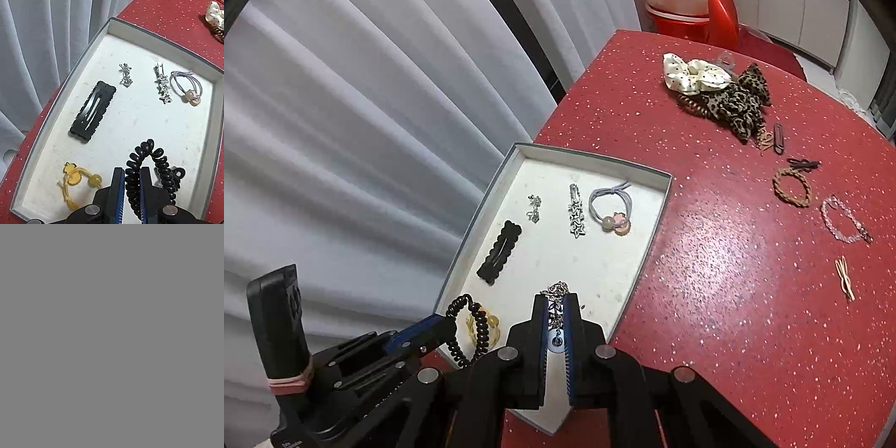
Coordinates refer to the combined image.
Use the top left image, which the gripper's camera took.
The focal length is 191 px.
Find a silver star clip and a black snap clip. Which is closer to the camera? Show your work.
Silver star clip: pixel (162, 87), depth ~ 27.1 cm
Black snap clip: pixel (93, 107), depth ~ 23.2 cm
Depths: 23.2 < 27.1
Closer to the camera: black snap clip
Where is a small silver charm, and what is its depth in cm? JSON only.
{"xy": [126, 74], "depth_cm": 26.4}
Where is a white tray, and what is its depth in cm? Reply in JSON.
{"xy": [218, 110], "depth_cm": 26.8}
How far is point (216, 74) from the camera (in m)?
0.286
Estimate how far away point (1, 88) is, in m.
0.367
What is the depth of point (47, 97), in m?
0.607
